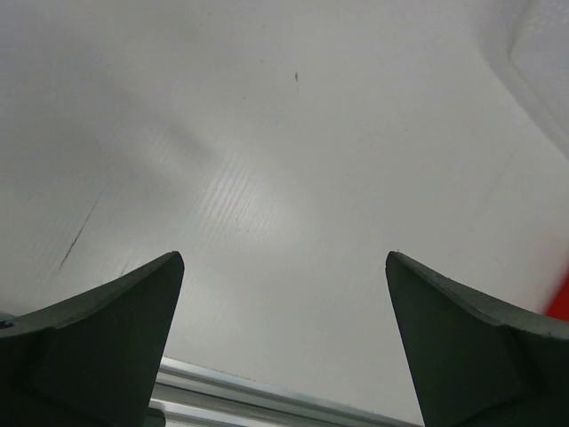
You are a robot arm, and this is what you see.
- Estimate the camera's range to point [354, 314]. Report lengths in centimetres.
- The camera is 39.1 cm from point [354, 314].
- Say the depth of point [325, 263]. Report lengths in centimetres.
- Maybe 35.9 cm.
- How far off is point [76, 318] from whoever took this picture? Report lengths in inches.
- It's roughly 3.1 in from the lens.
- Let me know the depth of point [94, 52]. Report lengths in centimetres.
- Close to 24.1 cm.
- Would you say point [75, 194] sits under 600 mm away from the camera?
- Yes.
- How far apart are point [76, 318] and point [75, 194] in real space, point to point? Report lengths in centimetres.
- My estimate is 20.8 cm.
